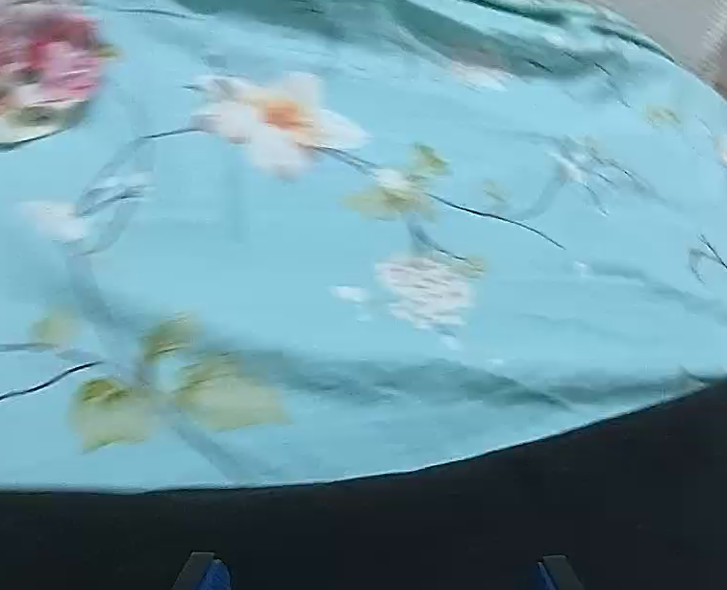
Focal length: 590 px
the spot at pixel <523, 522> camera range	213 mm
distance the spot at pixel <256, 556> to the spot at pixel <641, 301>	281 mm
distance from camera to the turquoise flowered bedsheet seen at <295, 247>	300 mm
